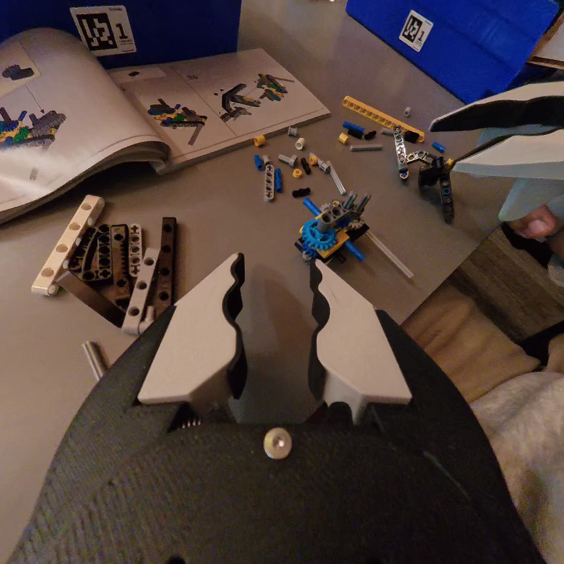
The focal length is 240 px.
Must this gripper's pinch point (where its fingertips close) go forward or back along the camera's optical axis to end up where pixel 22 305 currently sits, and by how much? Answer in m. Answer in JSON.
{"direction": "back", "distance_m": 0.024}

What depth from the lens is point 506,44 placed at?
279mm

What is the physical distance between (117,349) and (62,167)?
12.0 centimetres

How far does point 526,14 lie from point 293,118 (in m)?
0.282

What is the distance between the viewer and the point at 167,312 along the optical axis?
9.0cm

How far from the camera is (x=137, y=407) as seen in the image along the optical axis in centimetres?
6.0

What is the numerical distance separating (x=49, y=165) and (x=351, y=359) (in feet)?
0.679

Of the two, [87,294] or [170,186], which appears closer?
[87,294]

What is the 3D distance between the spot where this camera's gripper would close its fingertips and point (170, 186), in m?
0.107

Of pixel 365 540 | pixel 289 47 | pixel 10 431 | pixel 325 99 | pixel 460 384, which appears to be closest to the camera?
pixel 365 540

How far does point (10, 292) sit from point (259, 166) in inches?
7.20

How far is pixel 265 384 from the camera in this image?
5.44 inches

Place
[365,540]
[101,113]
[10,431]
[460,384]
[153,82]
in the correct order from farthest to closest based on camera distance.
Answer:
[153,82], [460,384], [101,113], [10,431], [365,540]

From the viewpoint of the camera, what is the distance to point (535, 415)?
0.145 meters

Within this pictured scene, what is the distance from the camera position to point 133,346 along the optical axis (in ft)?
0.252

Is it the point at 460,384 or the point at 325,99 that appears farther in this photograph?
the point at 325,99

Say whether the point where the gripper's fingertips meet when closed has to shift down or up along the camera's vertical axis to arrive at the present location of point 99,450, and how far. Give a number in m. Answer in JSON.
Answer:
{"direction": "down", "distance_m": 0.052}

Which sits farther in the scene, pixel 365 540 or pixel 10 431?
pixel 10 431

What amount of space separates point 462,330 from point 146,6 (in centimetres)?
38.3

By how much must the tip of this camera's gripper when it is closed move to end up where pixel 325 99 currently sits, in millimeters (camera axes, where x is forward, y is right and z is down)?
(120, 51, -197)

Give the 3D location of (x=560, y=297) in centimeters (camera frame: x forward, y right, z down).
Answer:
(122.8, 144.7, 8.2)

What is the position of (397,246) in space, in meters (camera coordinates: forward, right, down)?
(0.203, 0.099, -0.030)

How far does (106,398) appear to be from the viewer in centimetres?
6.2

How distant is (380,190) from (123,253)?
0.221 meters

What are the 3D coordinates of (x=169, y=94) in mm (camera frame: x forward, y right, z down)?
(216, -103, -171)

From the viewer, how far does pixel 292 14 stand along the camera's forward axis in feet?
1.135

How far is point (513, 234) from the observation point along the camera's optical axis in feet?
0.854
